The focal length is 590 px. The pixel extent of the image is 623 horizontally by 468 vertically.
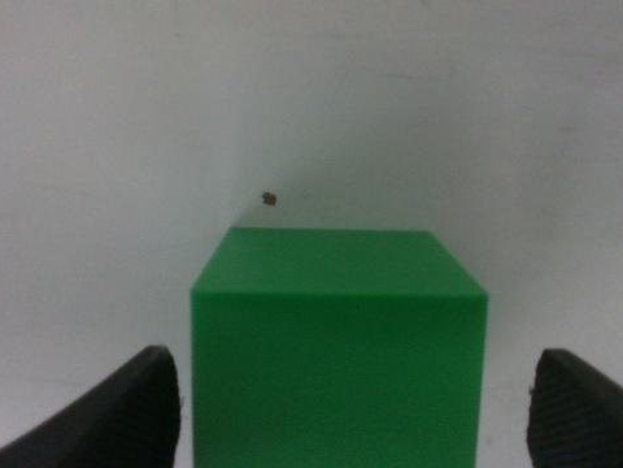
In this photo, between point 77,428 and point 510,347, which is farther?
point 510,347

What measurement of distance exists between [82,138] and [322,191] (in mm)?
60

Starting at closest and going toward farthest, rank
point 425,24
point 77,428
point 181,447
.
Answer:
1. point 77,428
2. point 425,24
3. point 181,447

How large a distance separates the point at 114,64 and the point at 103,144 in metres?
0.020

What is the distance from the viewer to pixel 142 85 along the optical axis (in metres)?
0.144

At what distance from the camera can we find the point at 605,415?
0.090 m

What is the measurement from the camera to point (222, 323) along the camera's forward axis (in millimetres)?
103

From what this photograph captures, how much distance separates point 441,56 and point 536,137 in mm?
31

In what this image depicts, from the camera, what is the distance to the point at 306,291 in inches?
4.08

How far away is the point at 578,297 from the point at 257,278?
9.2 cm

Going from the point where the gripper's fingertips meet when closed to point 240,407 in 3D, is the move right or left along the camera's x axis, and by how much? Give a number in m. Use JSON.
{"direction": "left", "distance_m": 0.022}

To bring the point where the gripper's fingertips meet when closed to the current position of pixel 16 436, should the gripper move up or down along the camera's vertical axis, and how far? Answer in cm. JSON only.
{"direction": "down", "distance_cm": 2.3}

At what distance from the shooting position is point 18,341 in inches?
6.20

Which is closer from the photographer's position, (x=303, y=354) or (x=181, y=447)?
(x=303, y=354)

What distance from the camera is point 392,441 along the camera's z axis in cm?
10.7

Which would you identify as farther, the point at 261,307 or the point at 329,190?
the point at 329,190

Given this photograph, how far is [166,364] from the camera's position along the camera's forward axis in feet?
0.362

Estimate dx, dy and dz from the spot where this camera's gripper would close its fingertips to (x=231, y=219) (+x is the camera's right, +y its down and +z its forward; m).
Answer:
(-0.030, -0.035, 0.032)

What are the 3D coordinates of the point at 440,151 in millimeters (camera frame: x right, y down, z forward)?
(32, -21, 146)

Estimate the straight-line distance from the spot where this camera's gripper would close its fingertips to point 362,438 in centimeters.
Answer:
1.3

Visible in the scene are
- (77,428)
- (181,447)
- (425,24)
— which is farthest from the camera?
(181,447)

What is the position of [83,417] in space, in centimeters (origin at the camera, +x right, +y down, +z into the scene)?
(-3.3, 2.7, 8.7)

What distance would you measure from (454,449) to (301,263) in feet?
0.152

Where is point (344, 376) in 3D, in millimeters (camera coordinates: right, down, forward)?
(6, 25, 105)

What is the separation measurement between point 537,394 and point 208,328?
6.5 centimetres

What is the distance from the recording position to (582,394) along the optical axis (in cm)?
9.7

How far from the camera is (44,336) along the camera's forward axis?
6.18 inches
